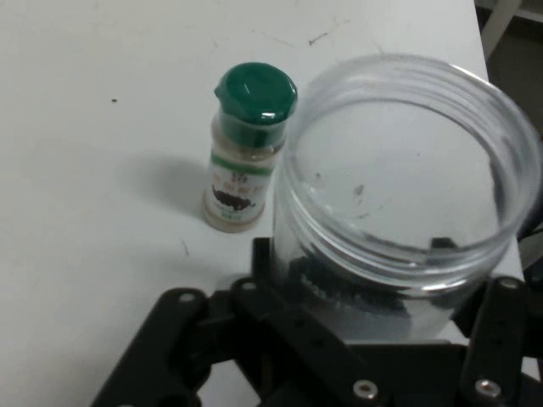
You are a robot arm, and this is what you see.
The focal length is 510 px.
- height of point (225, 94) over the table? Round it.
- ~10 centimetres
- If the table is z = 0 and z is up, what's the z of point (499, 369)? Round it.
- ~18 centimetres
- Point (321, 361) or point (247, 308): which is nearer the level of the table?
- Point (247, 308)
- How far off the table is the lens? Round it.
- ~27 centimetres
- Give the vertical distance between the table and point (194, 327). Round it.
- ~14 centimetres
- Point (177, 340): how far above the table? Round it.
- ~15 centimetres
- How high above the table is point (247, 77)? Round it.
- ~10 centimetres
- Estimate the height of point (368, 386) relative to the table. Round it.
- ~18 centimetres
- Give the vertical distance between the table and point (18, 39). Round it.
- ~0 centimetres
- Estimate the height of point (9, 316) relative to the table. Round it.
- ~0 centimetres
